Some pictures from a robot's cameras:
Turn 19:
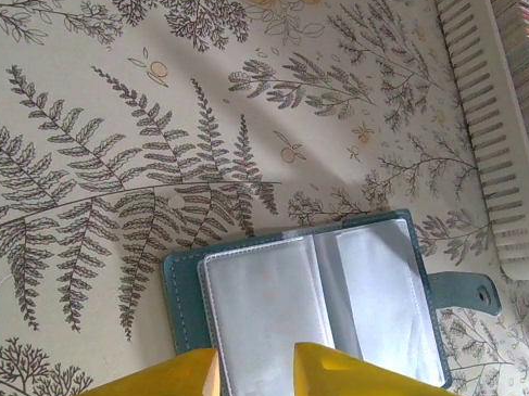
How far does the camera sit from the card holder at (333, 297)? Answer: 0.194 meters
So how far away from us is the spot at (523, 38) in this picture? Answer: 0.298 meters
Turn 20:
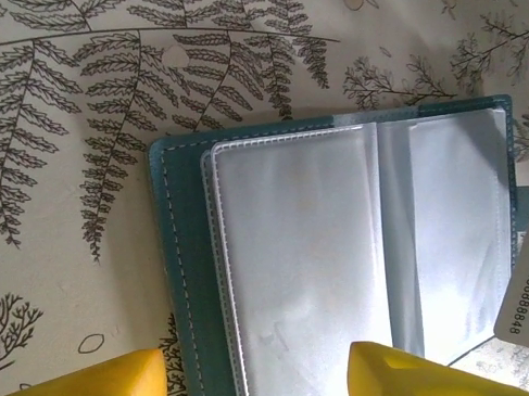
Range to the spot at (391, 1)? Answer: 0.151 meters
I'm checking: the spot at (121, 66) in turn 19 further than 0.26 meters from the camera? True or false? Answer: false
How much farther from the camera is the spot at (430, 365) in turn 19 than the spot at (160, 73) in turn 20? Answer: 0.119 meters
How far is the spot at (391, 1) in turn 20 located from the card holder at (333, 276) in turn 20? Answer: 0.098 meters
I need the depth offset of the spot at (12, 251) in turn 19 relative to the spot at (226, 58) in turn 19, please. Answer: -0.074 meters
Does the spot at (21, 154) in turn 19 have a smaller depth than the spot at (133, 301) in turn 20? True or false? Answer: false
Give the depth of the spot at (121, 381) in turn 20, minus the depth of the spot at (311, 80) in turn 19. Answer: -0.164 meters
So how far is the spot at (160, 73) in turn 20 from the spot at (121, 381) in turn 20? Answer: 0.073 meters
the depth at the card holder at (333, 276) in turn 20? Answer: 0.127 meters
